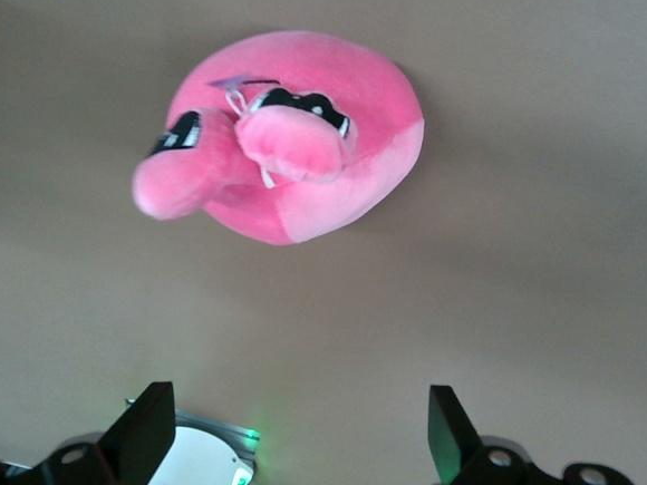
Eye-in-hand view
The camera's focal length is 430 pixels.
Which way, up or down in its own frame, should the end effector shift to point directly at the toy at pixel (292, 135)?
up
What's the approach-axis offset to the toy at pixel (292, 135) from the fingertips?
3.5 cm
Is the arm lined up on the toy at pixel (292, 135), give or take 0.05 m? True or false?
false
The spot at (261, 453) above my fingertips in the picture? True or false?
false
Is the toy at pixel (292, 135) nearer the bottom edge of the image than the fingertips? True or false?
false
